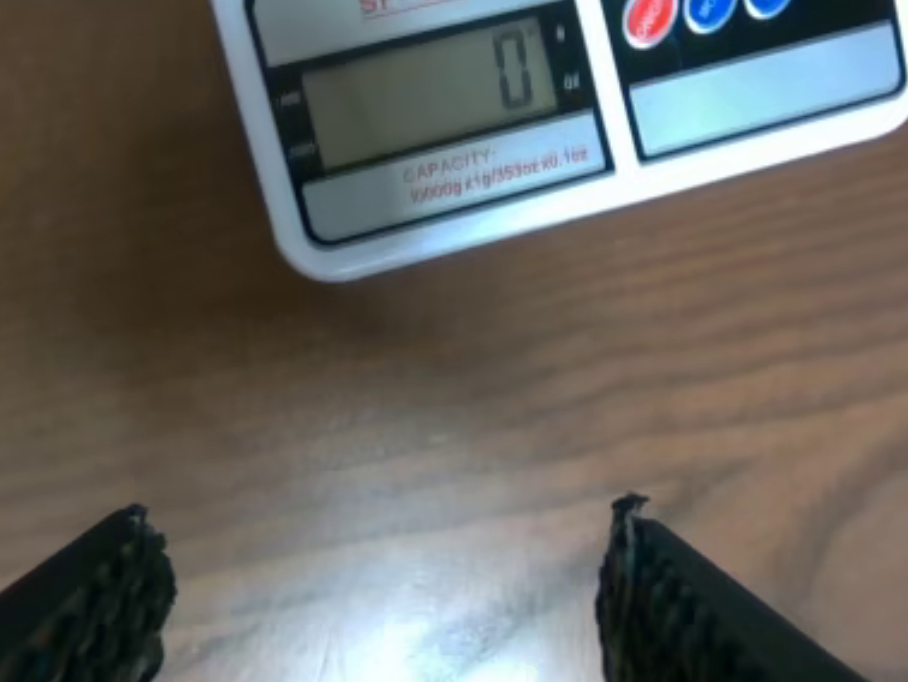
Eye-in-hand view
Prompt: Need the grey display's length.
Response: 51 mm.

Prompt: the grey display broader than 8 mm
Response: Yes.

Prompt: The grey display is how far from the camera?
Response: 161 mm.

